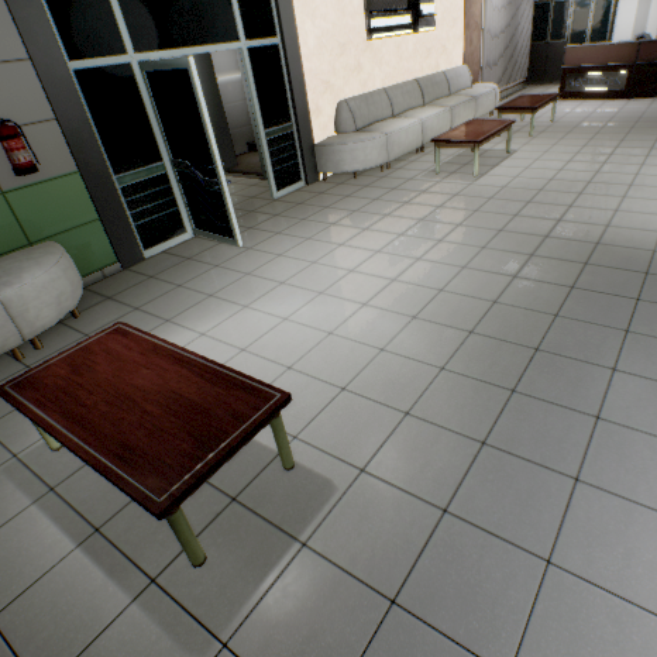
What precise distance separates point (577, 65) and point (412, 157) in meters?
6.07

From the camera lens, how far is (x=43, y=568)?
234cm

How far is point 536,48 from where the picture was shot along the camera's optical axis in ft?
43.2

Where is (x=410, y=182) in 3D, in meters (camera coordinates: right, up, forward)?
(1.29, 2.25, 6.85)

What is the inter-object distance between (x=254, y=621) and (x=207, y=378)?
3.87ft

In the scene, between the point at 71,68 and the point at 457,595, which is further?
the point at 71,68

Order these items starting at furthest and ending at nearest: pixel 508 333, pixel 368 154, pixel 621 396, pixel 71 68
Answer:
1. pixel 368 154
2. pixel 71 68
3. pixel 508 333
4. pixel 621 396

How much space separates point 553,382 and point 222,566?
2203 millimetres

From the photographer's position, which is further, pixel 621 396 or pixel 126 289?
pixel 126 289

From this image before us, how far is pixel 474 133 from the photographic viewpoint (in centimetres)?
679

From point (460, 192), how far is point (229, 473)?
5080 millimetres

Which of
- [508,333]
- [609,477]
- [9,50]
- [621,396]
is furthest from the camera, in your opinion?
[9,50]

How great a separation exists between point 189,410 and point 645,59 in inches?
496

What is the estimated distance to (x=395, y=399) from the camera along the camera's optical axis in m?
2.93

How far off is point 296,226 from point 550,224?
3.07m

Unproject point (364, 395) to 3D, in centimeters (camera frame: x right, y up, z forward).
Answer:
(25, -45, 301)

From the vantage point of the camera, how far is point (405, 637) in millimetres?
1790

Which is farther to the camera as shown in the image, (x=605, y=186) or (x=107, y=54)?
(x=605, y=186)

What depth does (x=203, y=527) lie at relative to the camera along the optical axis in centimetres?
237

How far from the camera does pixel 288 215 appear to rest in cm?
630

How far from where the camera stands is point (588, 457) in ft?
7.62

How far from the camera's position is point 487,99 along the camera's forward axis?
991 centimetres

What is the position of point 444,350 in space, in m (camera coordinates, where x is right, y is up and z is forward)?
(0.87, -0.16, 3.28)
